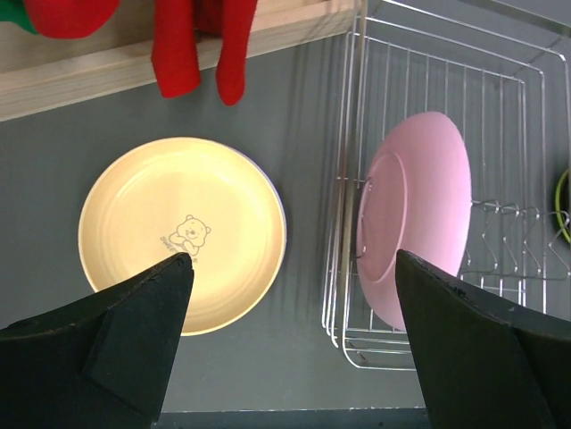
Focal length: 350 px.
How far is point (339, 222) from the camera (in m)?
0.41
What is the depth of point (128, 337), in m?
0.09
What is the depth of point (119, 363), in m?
0.09
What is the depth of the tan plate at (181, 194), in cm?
34.5
